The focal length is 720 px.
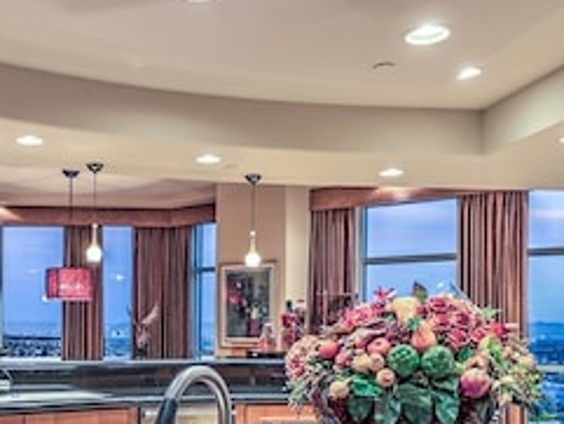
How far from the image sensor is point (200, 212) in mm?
8062

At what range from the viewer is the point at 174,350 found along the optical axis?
8.16 metres

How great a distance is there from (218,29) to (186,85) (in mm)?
1161

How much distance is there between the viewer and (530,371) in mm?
2074

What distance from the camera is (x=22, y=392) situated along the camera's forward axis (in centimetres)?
439

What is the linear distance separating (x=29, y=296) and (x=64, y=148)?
4.59 meters

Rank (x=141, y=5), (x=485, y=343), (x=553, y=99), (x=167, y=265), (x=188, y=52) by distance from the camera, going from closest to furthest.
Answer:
(x=485, y=343) → (x=141, y=5) → (x=188, y=52) → (x=553, y=99) → (x=167, y=265)

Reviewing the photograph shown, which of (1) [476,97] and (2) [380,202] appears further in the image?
(2) [380,202]

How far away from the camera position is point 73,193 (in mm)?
7661

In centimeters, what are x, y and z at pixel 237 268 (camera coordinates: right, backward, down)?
(-46, -711, 56)

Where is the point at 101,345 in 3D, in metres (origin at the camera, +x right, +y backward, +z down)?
(-2.12, -8.17, 1.56)

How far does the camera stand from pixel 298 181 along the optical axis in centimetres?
544

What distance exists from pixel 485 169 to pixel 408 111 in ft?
2.78

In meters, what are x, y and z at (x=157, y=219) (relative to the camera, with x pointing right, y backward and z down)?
(-1.43, -8.22, 0.08)

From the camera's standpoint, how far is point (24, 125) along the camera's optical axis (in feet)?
12.0

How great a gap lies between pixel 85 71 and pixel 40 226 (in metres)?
4.66

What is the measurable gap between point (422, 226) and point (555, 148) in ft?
9.21

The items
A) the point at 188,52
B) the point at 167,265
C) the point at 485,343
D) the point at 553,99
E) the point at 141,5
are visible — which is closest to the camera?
the point at 485,343

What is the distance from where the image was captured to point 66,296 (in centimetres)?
726

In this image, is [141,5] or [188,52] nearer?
[141,5]

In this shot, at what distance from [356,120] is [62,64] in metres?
1.82

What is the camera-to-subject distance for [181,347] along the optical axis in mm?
8154
